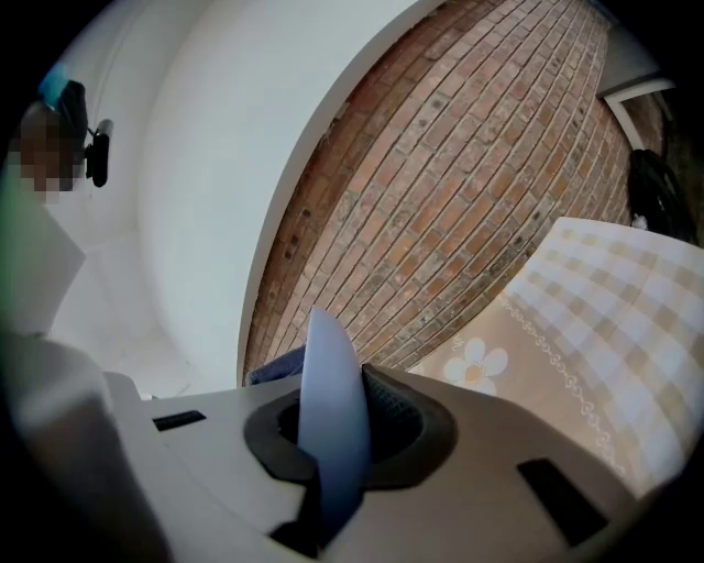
the surface at (204, 340) distance from lens	106.6cm
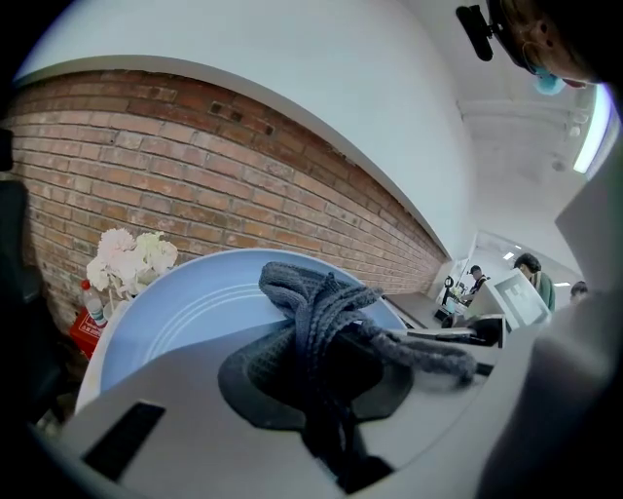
the surface at (446, 260) distance from lens	217.4cm
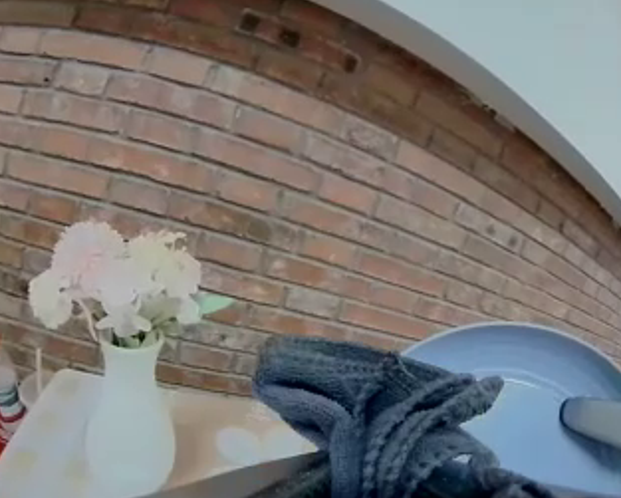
the surface at (417, 62) distance from lens	56.8cm
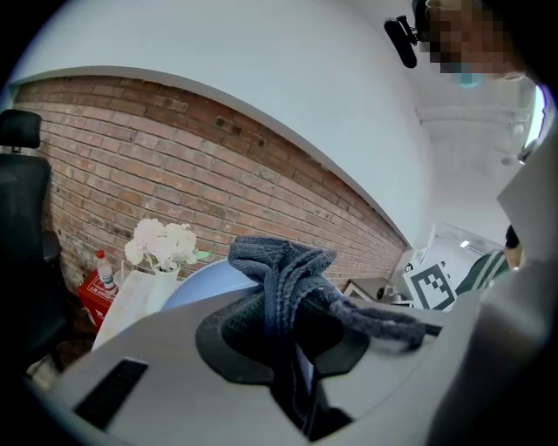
the surface at (343, 271) distance from lens	112.3cm
